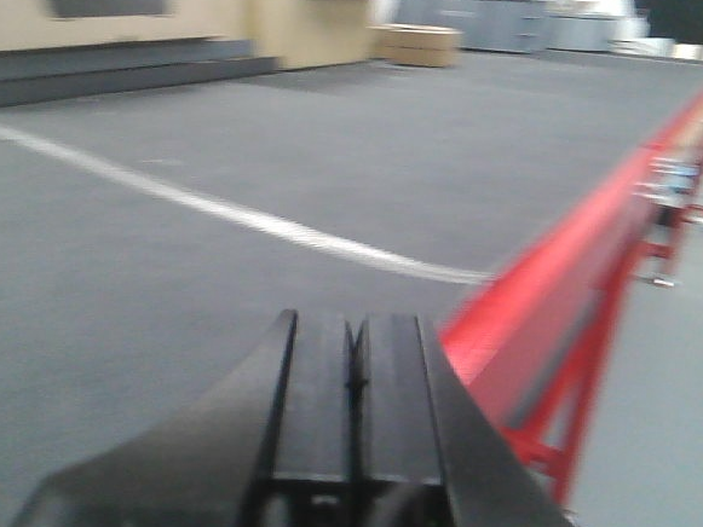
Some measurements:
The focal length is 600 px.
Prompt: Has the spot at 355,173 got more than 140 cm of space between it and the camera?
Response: No

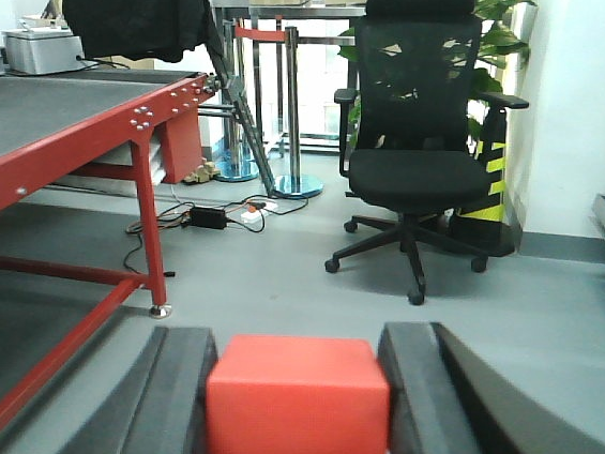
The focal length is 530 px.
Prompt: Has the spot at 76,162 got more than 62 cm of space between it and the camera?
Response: Yes

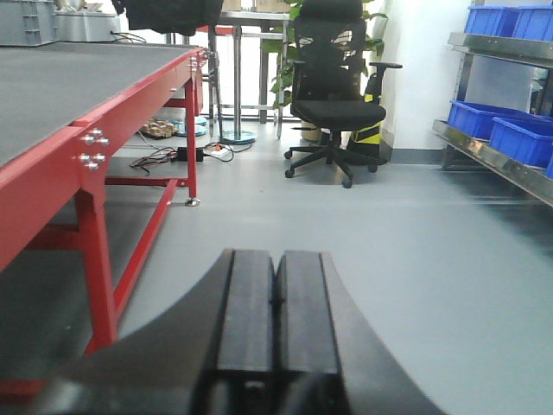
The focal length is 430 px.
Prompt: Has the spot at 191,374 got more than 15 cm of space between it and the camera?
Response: No

